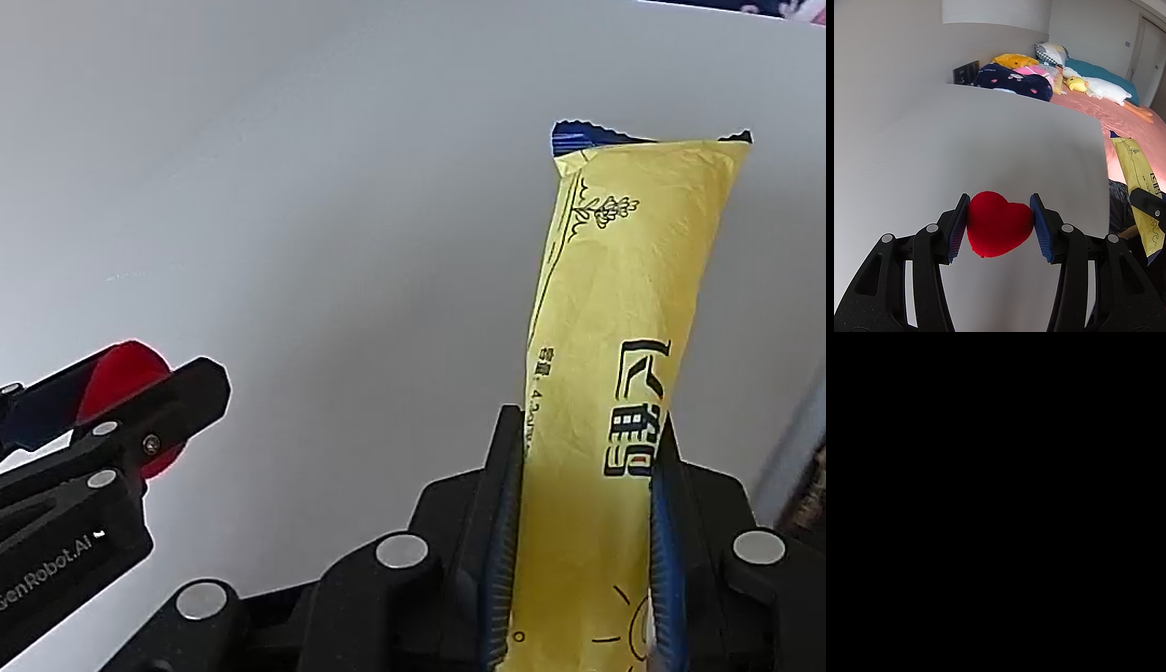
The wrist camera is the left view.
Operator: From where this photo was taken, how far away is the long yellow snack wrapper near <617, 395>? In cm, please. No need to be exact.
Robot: 11 cm
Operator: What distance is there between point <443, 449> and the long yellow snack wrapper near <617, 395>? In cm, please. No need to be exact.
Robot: 13 cm
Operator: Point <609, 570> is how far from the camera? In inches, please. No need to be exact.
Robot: 4 in
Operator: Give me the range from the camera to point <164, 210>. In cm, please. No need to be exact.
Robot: 45 cm
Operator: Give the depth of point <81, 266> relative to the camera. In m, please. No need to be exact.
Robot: 0.46 m
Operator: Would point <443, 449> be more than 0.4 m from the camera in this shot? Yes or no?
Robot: No
